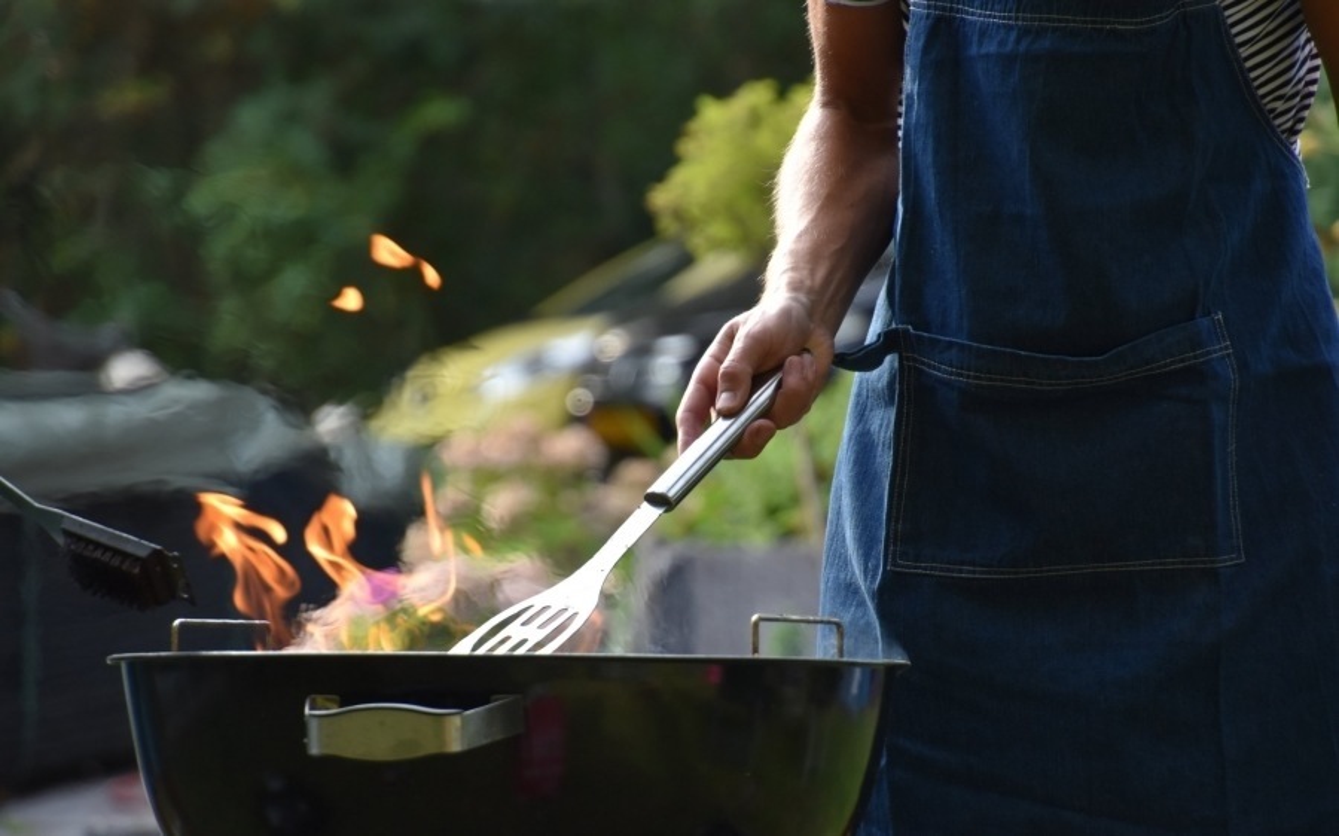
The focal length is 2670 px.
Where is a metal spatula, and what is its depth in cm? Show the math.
Pixel: (588, 580)
Edges: (451, 652), (778, 384)
Apparent size = sqrt((778 - 451)^2 + (652 - 384)^2) = 423 px
Physical size ≈ 30.3 cm
Distance from the camera = focal length * physical size / apparent size = 2670 * 30.3 / 423 = 191.3 cm
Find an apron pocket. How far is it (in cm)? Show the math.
Pixel: (1064, 457)
Edges: (894, 469), (1234, 445)
Apparent size = sqrt((1234 - 894)^2 + (469 - 445)^2) = 341 px
Physical size ≈ 25.6 cm
Distance from the camera = focal length * physical size / apparent size = 2670 * 25.6 / 341 = 200.4 cm
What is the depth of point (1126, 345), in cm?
200.1
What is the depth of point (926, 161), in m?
2.094
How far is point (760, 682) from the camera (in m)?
1.758
